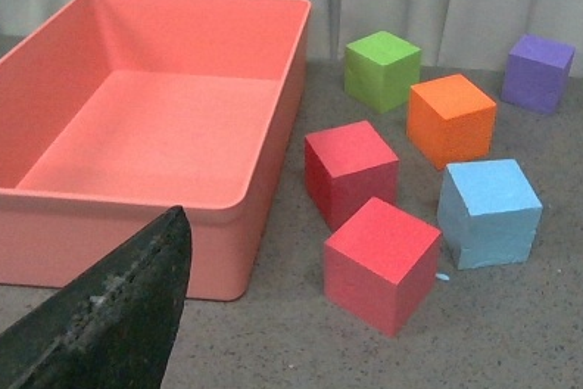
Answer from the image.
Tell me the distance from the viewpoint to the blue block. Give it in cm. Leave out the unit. 42.9
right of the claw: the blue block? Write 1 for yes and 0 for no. 1
